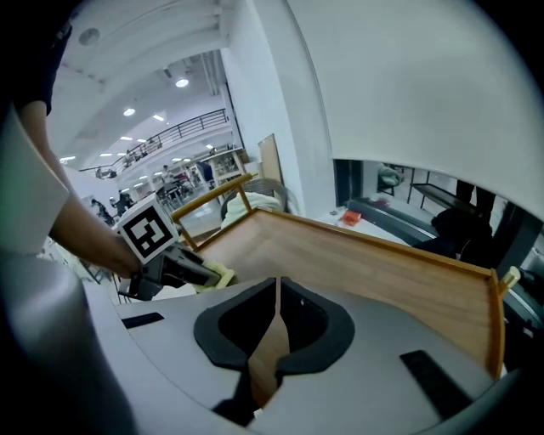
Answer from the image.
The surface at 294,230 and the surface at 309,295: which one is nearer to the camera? the surface at 309,295
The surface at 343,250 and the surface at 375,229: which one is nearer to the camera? the surface at 343,250
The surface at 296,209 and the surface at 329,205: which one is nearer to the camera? the surface at 329,205
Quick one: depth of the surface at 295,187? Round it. 82 centimeters
